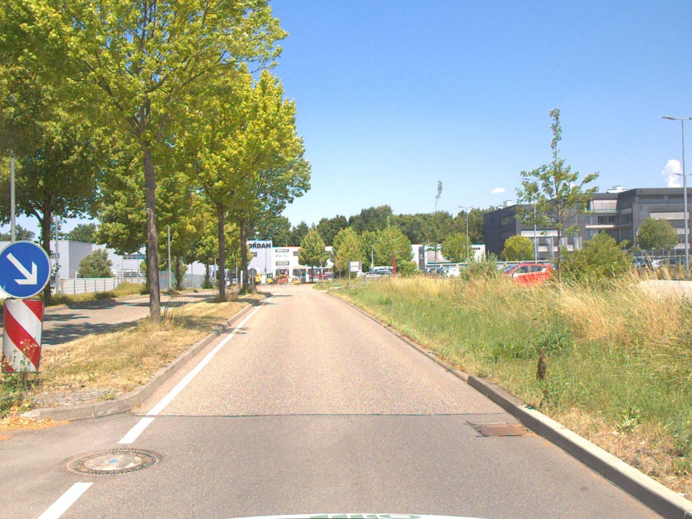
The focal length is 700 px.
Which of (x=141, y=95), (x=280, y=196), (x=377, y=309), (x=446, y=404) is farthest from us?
(x=280, y=196)

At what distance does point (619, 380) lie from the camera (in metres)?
7.29

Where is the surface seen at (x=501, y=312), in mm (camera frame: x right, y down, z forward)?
(3262, 1067, 14783)

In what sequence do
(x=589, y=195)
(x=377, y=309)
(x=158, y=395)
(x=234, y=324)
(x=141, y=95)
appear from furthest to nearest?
(x=377, y=309), (x=234, y=324), (x=589, y=195), (x=141, y=95), (x=158, y=395)

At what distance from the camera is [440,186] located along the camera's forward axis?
31794 mm

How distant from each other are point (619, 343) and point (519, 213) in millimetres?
7790

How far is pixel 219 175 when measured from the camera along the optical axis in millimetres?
27450

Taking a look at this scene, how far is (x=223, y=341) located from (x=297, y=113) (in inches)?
618

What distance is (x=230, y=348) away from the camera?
1311 cm

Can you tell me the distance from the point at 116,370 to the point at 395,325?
881cm

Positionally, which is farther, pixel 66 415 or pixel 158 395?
pixel 158 395

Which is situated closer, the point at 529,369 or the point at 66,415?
the point at 66,415

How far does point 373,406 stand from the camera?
24.4 feet

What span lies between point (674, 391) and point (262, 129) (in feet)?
65.8

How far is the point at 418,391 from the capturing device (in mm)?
8421

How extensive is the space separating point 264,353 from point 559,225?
7928 mm

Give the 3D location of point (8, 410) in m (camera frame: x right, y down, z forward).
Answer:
(-3.33, 1.42, 6.81)

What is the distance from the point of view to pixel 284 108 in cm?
2629

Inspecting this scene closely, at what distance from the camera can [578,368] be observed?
8.51 m

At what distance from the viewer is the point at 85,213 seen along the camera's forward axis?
30.0 metres

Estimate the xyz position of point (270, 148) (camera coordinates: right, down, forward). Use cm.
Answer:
(-278, -389, 2548)

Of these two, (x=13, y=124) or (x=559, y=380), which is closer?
(x=559, y=380)

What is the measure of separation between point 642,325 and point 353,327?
357 inches
